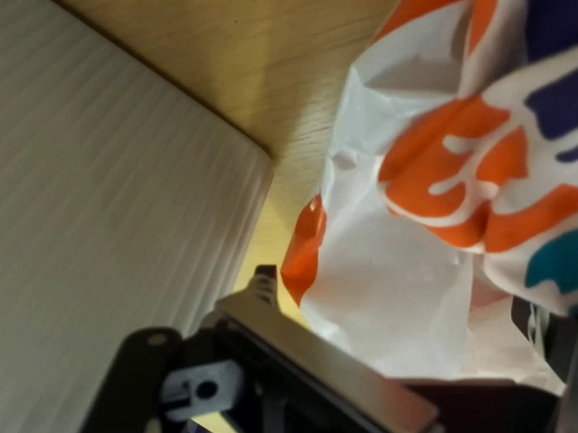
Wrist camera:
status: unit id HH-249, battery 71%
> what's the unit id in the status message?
the unit id is HH-249.
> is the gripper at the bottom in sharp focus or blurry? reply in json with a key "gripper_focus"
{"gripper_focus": "blurry"}
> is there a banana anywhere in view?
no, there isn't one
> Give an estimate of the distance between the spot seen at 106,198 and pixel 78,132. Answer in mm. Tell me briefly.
Straight line: 29mm.
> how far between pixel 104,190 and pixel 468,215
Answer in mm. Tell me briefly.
Close to 127mm.
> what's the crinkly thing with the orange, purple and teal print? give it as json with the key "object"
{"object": "plastic bag"}
